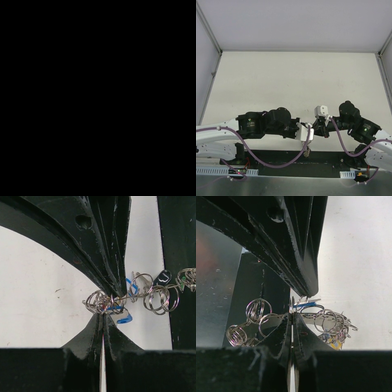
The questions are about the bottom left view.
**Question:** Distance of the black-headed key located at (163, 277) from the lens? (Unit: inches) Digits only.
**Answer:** 12.3

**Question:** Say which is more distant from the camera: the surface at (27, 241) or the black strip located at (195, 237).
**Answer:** surface at (27, 241)

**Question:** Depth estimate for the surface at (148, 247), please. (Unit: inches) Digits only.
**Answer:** 12.7

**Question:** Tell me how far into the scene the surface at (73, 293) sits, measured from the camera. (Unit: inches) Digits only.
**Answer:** 15.4

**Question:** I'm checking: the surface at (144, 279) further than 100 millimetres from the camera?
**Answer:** Yes

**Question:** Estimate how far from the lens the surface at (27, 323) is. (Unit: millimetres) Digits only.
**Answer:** 448

